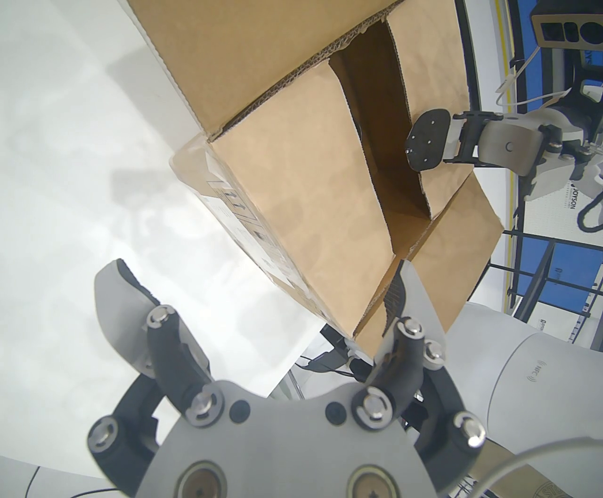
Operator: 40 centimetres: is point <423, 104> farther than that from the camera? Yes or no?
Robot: No
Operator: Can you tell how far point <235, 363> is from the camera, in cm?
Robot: The camera is 35.6 centimetres from point <235, 363>.
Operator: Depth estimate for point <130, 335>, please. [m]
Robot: Its depth is about 0.073 metres.
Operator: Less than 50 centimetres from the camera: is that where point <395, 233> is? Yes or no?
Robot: Yes
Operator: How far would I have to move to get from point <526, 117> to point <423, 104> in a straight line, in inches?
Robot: Around 3.6 inches.
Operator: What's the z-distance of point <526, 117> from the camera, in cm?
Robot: I'd estimate 18.2 centimetres.
